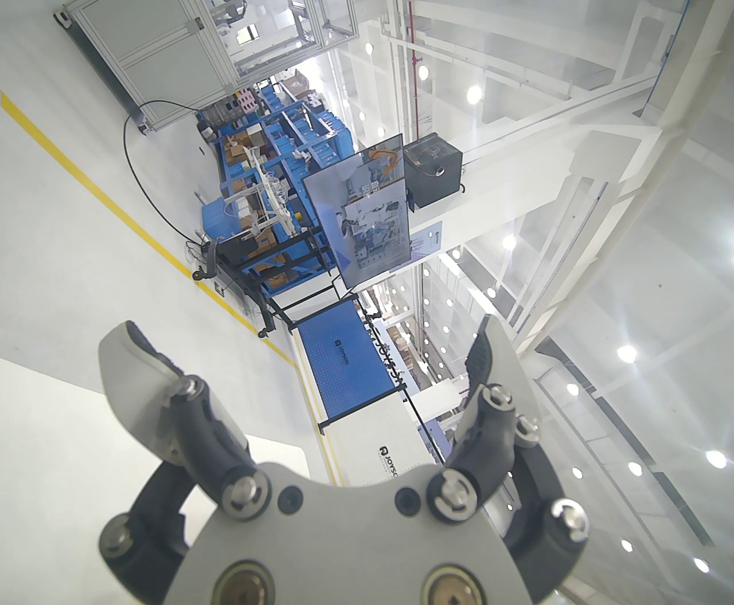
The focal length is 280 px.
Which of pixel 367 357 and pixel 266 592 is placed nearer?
pixel 266 592

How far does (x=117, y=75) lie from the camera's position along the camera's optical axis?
1984 mm

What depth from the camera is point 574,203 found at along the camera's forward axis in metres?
3.46

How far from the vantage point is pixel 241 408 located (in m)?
1.84

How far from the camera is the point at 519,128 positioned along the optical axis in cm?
280.8

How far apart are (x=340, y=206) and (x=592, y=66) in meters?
3.07

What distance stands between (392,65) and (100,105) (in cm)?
450.5

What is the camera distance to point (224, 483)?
0.06 m

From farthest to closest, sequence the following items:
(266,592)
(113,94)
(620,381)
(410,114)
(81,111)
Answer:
(410,114)
(620,381)
(113,94)
(81,111)
(266,592)

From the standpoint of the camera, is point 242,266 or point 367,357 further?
point 367,357

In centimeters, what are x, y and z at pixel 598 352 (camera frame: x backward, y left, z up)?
(-394.2, -371.5, -66.9)

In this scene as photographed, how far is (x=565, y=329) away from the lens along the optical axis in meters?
4.42

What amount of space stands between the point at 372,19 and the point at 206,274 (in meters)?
5.14

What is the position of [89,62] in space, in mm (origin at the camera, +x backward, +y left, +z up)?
(-1819, 1991, 1863)

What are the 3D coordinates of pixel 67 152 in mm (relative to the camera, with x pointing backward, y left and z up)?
(-1286, 1464, 803)

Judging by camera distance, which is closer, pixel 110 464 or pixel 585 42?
pixel 110 464

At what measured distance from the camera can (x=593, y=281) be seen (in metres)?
3.79

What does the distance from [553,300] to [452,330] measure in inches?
101.46

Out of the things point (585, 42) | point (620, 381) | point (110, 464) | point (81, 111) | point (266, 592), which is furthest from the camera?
point (620, 381)

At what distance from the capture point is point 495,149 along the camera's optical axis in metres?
2.90

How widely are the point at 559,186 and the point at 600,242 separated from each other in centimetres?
103.1

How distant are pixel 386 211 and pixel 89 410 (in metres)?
2.48

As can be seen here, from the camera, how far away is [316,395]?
11.231ft
